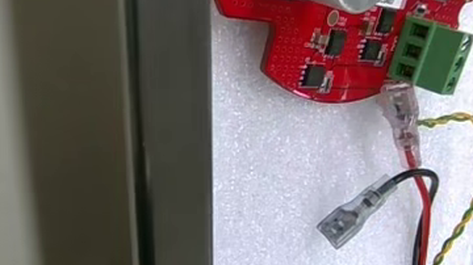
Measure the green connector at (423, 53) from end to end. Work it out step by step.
Actual span: about 1.8 cm
Opposite edges: (398, 45), (463, 67)
Span in pixels = sqrt((463 - 398)^2 + (67 - 45)^2) = 69 px
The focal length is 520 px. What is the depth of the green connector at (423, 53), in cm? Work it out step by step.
Depth = focal length * actual span / span in pixels = 520 * 1.8 / 69 = 13.6 cm
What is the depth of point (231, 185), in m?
0.126
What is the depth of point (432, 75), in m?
0.142
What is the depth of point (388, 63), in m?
0.147
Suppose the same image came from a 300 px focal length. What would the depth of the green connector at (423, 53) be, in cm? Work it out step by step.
Depth = focal length * actual span / span in pixels = 300 * 1.8 / 69 = 7.8 cm
